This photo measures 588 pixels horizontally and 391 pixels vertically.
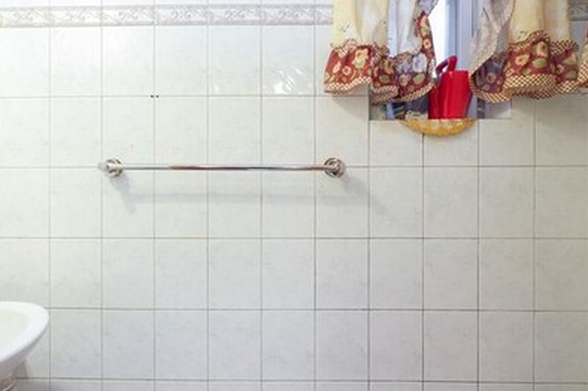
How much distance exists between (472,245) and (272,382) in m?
0.74

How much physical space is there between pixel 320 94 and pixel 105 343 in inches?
39.9

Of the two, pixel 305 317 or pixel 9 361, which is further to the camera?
pixel 305 317

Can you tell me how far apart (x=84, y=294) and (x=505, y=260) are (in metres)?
1.29

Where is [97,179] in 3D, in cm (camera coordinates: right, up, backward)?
(-61, 5, -105)

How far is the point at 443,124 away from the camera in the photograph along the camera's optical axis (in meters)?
1.20

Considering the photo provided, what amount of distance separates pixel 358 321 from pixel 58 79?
1.19 m

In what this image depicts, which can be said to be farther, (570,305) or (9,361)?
(570,305)

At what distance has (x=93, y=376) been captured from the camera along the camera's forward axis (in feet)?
3.40

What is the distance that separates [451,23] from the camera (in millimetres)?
1375

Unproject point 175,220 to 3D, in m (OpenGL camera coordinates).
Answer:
(-0.37, -0.08, -1.09)

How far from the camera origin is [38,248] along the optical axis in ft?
3.35

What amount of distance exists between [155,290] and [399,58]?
3.32ft

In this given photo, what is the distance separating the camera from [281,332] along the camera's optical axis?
113cm

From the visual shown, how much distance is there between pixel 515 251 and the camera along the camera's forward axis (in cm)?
124

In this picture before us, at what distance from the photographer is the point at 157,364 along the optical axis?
1.07 m

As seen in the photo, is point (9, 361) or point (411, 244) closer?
point (9, 361)

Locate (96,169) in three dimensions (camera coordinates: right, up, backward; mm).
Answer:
(-615, 79, -1053)

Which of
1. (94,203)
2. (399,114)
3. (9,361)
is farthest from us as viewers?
(399,114)

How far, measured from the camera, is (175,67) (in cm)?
110

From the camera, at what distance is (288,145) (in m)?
1.15

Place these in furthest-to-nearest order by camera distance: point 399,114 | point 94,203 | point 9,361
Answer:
point 399,114, point 94,203, point 9,361

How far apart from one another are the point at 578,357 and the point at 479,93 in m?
0.85
